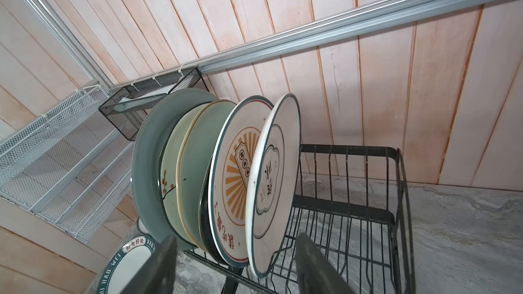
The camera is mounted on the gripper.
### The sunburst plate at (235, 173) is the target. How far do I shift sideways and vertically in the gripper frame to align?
It's 0.002 m right and 0.055 m down in the gripper's frame.

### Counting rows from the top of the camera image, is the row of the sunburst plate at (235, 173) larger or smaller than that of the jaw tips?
The row number is smaller for the sunburst plate at (235, 173).

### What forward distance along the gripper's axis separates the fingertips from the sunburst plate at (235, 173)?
The sunburst plate at (235, 173) is 0.123 m ahead.

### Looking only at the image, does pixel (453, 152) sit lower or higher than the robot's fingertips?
Pixel (453, 152) is higher in the image.

